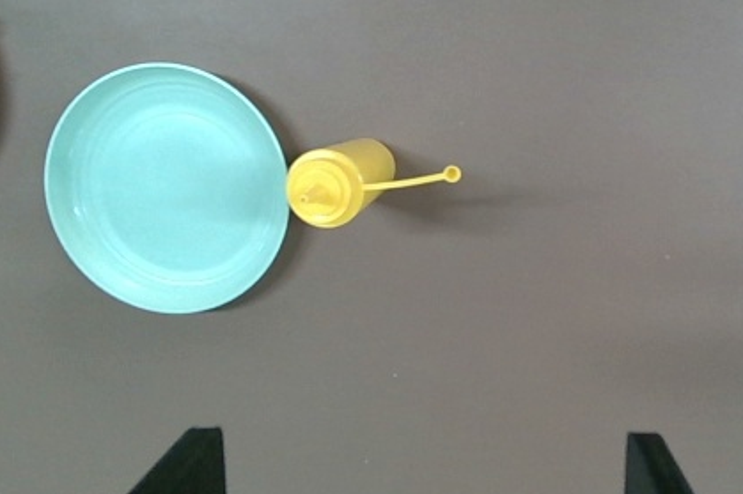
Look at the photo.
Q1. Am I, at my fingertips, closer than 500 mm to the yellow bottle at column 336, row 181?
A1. yes

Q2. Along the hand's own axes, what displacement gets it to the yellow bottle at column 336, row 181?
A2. left: 68 mm, up: 42 mm, forward: 241 mm

